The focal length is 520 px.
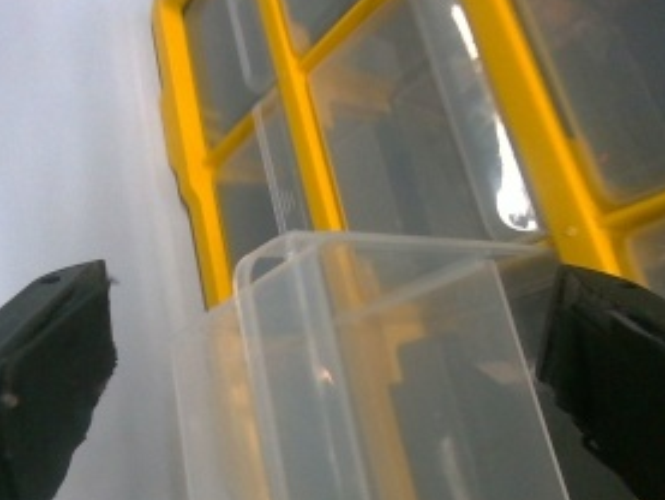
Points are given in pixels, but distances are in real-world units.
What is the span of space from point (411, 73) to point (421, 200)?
0.165 ft

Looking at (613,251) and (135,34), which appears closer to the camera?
(613,251)

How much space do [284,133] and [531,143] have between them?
0.121m

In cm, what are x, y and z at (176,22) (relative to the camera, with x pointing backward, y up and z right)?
(-34.3, 15.3, -10.5)

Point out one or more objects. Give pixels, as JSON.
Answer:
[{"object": "clear drawer", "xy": [366, 395]}]

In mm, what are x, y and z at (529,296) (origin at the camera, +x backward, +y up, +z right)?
(-163, -14, 58)

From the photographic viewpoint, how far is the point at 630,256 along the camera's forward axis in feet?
0.505

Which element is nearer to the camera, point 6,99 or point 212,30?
point 6,99

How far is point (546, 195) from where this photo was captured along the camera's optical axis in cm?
16.3

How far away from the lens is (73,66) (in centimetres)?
30.6

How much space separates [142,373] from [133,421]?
0.083 feet

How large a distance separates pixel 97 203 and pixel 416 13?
0.196 metres

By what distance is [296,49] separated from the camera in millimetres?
253

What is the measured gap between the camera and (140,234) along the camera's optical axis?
0.296m

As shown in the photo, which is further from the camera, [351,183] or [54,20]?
[54,20]

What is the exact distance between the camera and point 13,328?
2.58 inches

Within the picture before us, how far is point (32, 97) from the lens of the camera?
11.06 inches

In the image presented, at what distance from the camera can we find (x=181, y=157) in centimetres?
31.4
